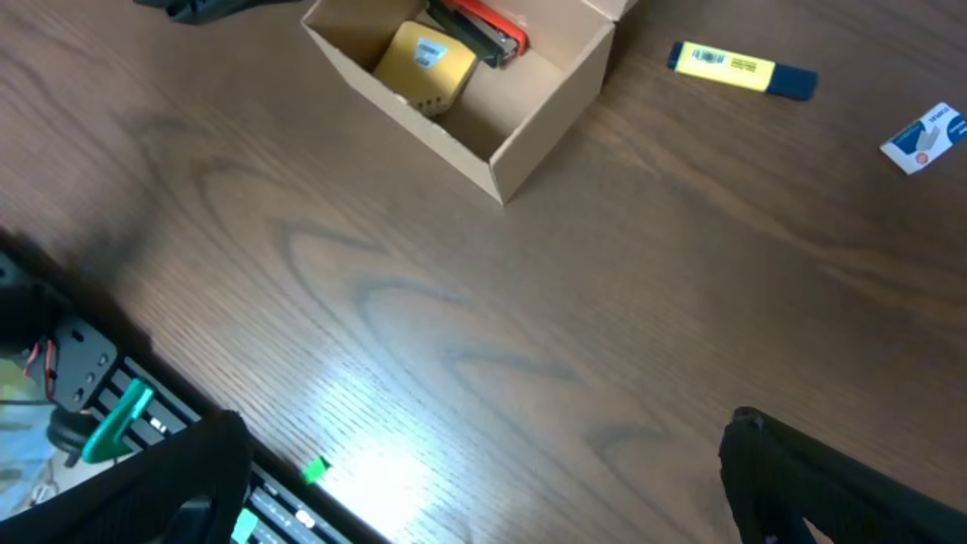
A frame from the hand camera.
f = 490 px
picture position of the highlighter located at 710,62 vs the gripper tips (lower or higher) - higher
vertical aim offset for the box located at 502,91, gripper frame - up by 3.4 centimeters
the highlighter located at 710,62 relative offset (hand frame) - right by 19.2 centimeters / up by 6.0 centimeters / forward by 37.4 centimeters
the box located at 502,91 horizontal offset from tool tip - right by 1.8 centimeters
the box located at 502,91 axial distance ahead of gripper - 39.8 centimeters
